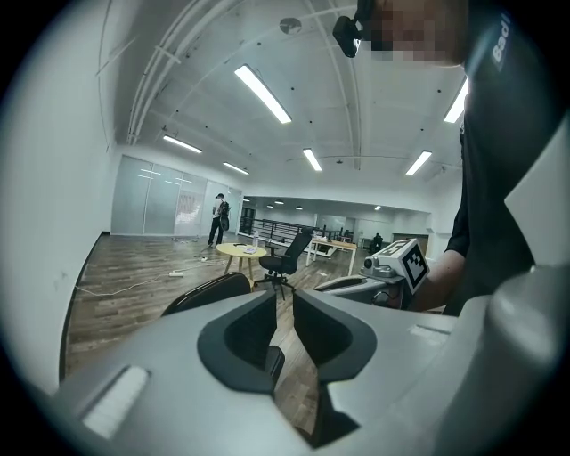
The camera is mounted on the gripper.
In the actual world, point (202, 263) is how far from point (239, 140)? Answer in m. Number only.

3.89

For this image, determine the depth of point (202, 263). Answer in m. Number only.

2.43

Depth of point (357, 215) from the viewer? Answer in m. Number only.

5.17

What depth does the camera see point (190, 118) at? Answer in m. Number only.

2.71

